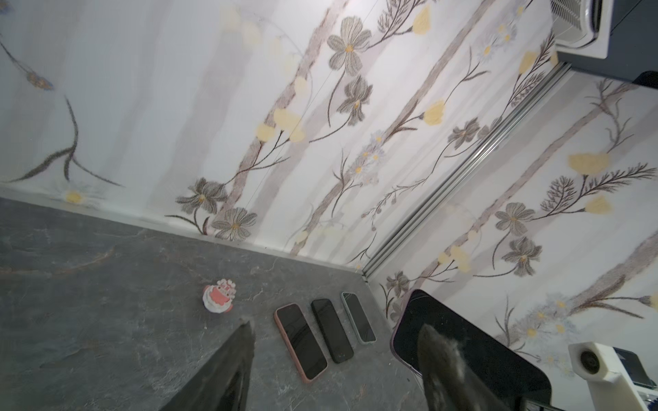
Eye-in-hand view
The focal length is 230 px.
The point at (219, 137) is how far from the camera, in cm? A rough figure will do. Around 47 cm.
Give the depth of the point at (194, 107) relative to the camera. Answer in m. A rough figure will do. Approximately 0.42 m.
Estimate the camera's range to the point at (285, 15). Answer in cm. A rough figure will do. The depth is 40 cm.
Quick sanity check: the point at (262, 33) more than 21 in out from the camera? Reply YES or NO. NO
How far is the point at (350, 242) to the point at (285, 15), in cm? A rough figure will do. I get 66 cm.
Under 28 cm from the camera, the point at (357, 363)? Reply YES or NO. NO
